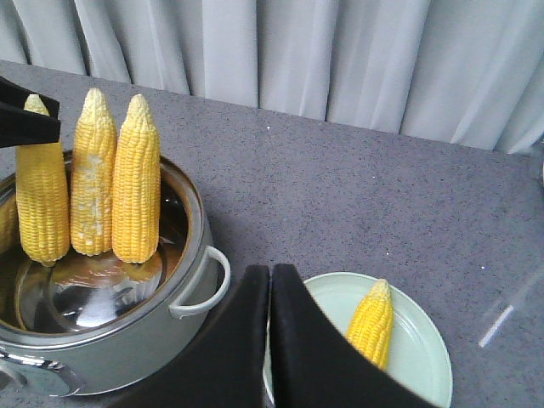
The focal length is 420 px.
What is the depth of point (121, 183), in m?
0.437
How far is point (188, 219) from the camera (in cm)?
43.4
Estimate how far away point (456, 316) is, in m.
0.493
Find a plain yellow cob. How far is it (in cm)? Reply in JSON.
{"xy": [95, 140], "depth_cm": 43.7}
